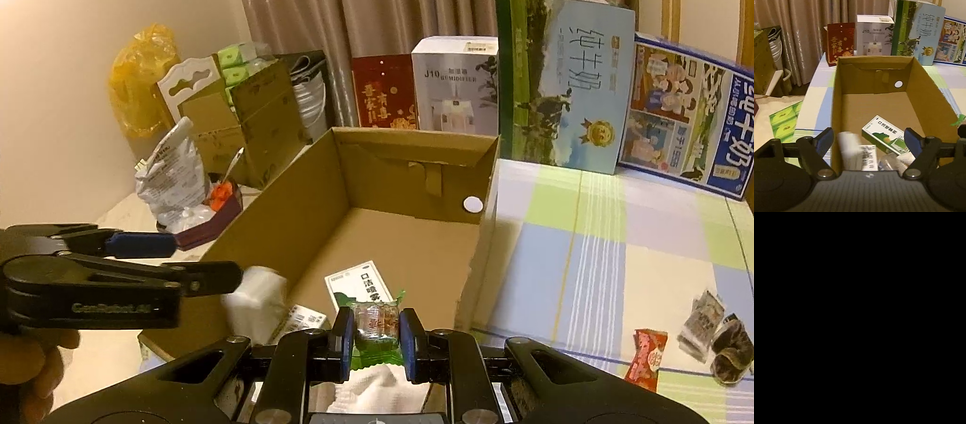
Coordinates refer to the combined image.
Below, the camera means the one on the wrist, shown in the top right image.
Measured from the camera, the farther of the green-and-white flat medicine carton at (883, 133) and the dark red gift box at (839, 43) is the dark red gift box.
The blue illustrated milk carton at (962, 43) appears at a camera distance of fifty-four centimetres.
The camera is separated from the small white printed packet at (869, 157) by twenty-nine centimetres.
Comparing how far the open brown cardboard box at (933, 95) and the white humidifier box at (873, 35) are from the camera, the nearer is the open brown cardboard box.
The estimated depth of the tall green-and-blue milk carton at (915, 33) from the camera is forty-nine centimetres.
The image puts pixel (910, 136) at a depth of twelve centimetres.
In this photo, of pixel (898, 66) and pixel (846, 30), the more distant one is pixel (846, 30).
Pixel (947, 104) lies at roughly twenty-five centimetres from the camera.
